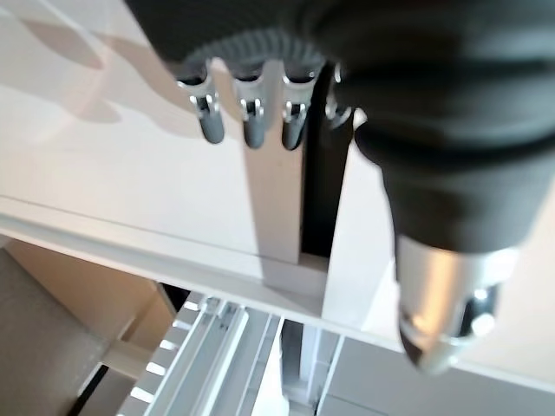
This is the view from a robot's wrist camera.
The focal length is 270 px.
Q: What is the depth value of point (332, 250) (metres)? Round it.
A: I'd estimate 0.21 m.
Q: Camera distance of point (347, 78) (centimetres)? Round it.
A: 6 cm or so.
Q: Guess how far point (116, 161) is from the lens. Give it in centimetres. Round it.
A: 25 cm or so.
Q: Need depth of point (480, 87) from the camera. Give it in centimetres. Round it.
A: About 4 cm.
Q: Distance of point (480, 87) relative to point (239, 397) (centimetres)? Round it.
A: The distance is about 35 cm.
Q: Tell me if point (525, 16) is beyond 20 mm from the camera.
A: yes
